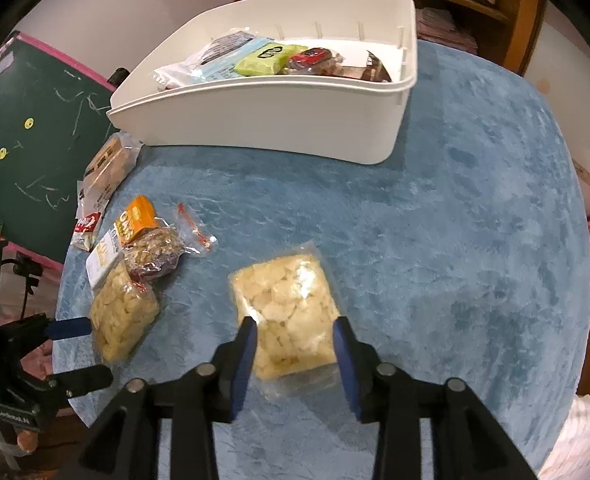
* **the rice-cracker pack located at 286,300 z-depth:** 5 in
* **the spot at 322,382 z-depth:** 5 in
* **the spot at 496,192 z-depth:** 6 in
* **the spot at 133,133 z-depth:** 9 in
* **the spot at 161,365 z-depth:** 7 in
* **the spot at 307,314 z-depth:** 5 in
